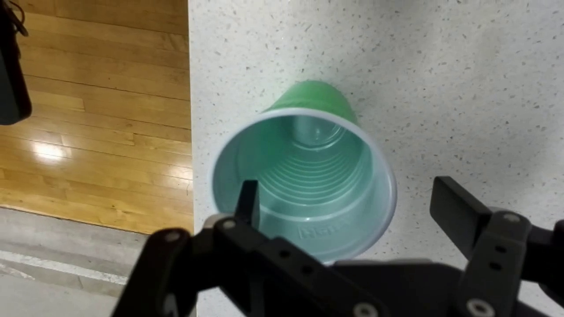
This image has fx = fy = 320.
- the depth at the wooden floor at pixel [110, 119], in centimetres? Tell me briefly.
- Looking through the camera, the wooden floor at pixel [110, 119] is about 120.9 cm away.
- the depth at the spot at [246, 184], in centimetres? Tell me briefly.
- Looking through the camera, the spot at [246, 184] is about 15.0 cm away.
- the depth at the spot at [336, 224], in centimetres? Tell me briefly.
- Looking through the camera, the spot at [336, 224] is about 18.5 cm away.
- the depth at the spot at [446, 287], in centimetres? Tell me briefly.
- Looking through the camera, the spot at [446, 287] is about 8.6 cm away.
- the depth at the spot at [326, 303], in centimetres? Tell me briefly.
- Looking through the camera, the spot at [326, 303] is about 7.2 cm away.
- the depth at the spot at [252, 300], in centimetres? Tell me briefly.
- Looking through the camera, the spot at [252, 300] is about 10.0 cm away.
